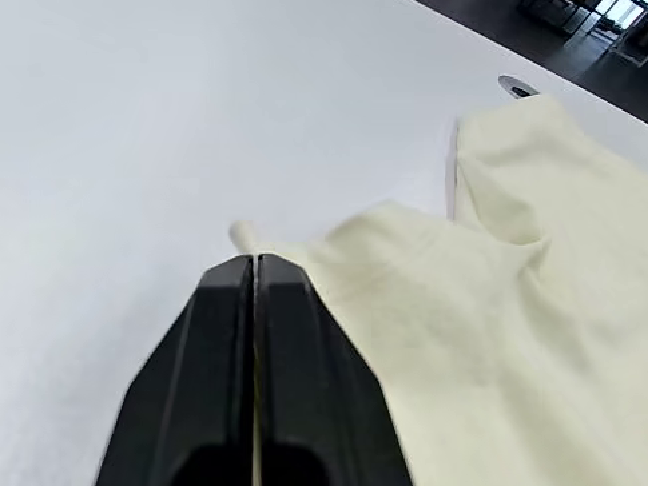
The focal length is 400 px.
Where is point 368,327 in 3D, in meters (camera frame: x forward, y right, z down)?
(0.132, 0.014, 0.028)

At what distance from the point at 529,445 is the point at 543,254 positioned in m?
0.123

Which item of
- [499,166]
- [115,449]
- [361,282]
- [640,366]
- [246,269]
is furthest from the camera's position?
[499,166]

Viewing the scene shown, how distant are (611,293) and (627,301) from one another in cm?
1.0

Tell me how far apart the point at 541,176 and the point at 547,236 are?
0.232 feet

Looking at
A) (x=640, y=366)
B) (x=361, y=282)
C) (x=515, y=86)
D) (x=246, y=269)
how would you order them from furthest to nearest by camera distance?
1. (x=515, y=86)
2. (x=640, y=366)
3. (x=361, y=282)
4. (x=246, y=269)

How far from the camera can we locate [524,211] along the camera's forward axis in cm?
25.2

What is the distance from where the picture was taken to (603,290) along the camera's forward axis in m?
0.232

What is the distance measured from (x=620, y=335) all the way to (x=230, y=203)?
0.198 metres

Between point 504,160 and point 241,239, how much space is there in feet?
0.709

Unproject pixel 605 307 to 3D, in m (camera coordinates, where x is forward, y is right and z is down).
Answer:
(0.222, 0.144, 0.034)

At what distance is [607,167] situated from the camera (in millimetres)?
349

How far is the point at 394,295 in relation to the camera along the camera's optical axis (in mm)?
139

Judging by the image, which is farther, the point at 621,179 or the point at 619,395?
the point at 621,179

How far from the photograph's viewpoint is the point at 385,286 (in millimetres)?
141

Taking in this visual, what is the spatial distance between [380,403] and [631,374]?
189mm

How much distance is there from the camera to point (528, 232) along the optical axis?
0.240 m

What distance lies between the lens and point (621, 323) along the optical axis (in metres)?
0.217

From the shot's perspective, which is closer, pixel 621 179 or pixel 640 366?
pixel 640 366

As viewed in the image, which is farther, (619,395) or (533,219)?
(533,219)

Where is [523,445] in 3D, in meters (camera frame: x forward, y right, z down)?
(0.135, 0.064, 0.066)

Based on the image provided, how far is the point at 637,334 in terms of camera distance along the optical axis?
217mm

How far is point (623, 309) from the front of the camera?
0.744 feet
